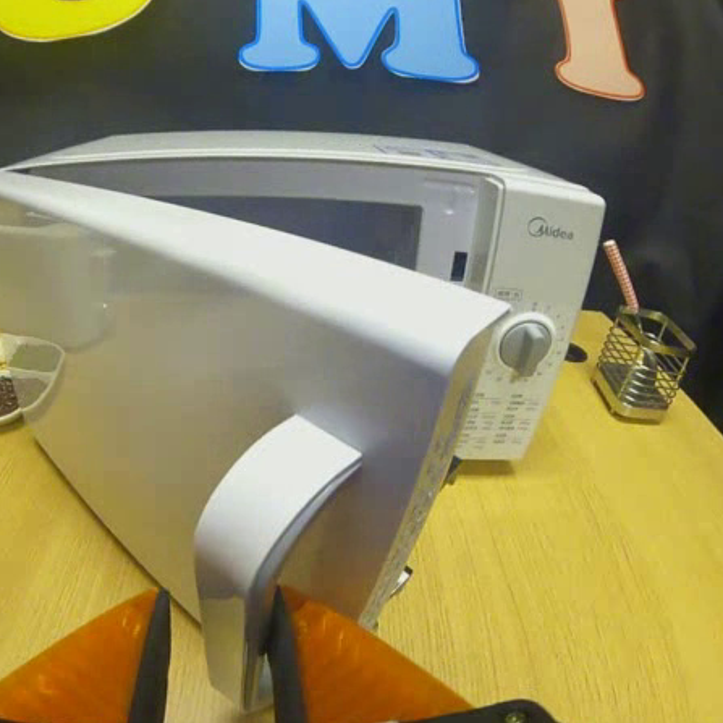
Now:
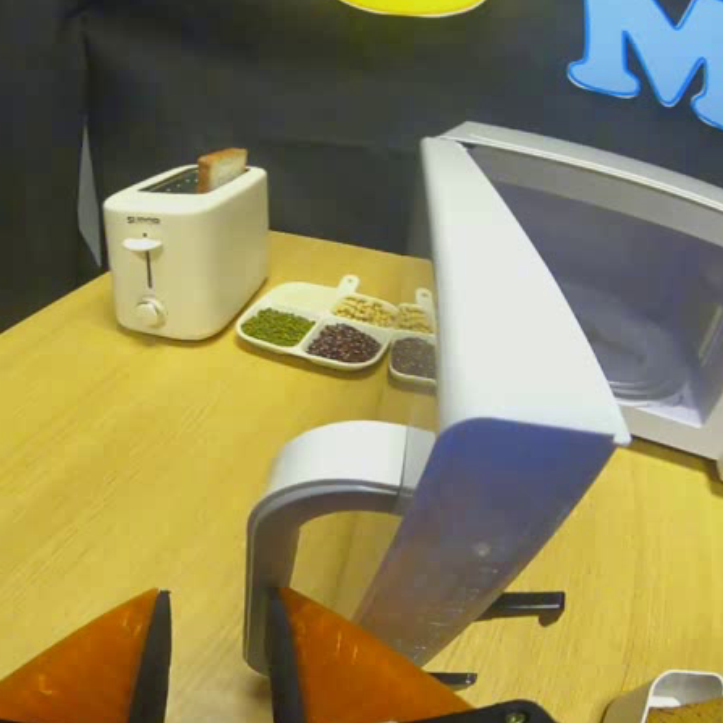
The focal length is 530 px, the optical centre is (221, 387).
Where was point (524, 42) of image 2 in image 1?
[197, 37]
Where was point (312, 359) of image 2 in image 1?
out of view
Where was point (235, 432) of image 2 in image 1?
out of view
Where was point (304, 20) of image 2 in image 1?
out of view
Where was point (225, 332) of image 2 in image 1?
out of view
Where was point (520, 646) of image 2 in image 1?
hidden
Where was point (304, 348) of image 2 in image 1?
out of view
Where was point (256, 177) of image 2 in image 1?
out of view
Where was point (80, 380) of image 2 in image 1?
out of view
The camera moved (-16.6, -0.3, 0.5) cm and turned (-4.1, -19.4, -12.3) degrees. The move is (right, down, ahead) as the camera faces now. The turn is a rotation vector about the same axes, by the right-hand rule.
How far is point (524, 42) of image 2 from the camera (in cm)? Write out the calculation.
Same point in image 1: (197, 37)
Lens distortion: too large to triangulate
Depth ≈ 50.8 cm
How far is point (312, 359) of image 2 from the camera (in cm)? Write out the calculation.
Same point in image 1: out of view, so can't triangulate
Depth ≈ 51.5 cm
